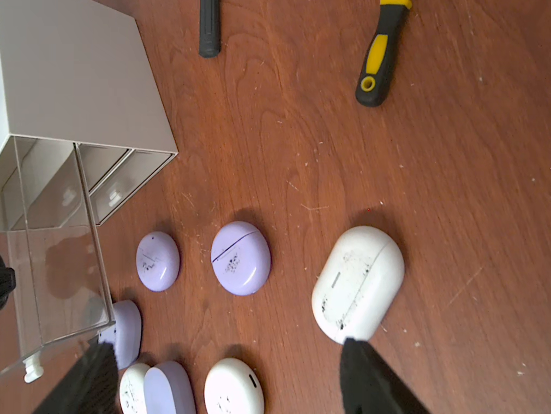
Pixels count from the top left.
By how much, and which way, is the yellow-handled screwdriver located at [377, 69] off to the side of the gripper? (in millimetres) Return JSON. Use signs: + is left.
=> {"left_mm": -84}
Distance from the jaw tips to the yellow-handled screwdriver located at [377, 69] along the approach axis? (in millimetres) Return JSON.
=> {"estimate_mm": 150}
